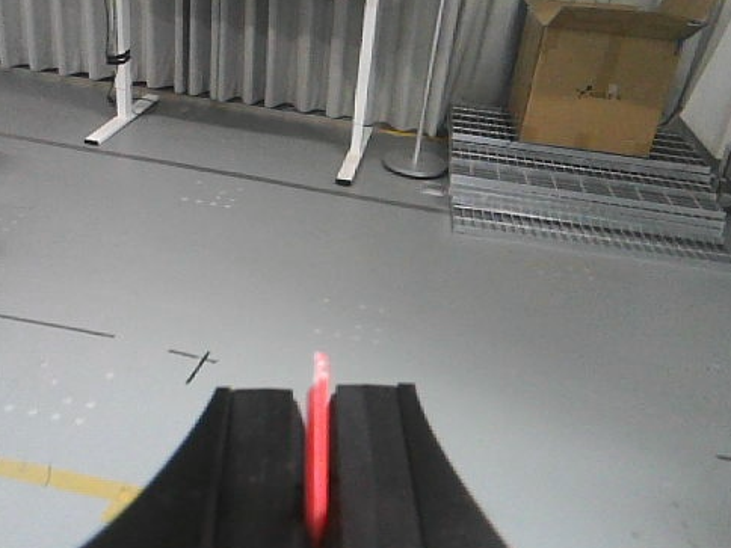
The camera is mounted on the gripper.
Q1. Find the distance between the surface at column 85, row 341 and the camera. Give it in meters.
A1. approximately 1.768 m

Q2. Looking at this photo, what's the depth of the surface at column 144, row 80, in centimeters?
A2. approximately 345.9 cm

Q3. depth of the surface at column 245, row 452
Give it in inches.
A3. approximately 4.1 in

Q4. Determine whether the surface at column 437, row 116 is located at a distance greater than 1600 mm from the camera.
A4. yes

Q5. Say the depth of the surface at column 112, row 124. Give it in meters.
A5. approximately 2.997 m

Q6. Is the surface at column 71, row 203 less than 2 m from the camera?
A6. no

